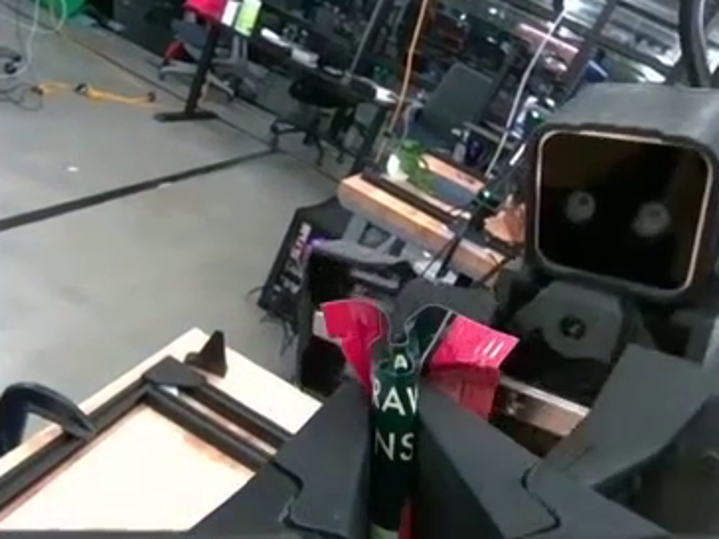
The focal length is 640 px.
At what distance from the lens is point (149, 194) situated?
3314 mm

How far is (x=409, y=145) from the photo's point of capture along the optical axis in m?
2.18

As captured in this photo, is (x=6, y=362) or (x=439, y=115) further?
(x=439, y=115)

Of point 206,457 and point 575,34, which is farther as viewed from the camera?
point 575,34

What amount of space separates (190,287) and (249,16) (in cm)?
222.0

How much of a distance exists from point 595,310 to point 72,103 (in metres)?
4.38

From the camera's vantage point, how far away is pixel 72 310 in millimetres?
2195

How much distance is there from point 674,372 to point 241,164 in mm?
4319

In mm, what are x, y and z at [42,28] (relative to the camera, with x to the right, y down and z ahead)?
(-2450, -1857, 4881)

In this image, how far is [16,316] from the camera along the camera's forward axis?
2041mm

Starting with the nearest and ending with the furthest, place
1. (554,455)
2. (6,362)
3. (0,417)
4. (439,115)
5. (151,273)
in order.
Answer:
(554,455), (0,417), (6,362), (151,273), (439,115)

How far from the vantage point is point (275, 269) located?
266.1cm

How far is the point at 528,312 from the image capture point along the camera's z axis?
189mm

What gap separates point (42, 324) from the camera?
81.29 inches

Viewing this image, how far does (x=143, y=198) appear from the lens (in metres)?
3.23

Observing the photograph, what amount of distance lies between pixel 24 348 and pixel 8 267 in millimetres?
475

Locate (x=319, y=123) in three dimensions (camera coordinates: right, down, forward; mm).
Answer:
(-321, -1121, 4984)

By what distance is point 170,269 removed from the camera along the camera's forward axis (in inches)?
107.58

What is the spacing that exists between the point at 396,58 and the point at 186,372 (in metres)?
3.77

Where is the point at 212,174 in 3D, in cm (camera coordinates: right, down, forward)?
(-91.0, -58.0, 393.0)

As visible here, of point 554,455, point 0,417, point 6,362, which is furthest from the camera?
point 6,362

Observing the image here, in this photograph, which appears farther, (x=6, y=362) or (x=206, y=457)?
(x=6, y=362)

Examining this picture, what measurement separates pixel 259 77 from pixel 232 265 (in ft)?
8.12
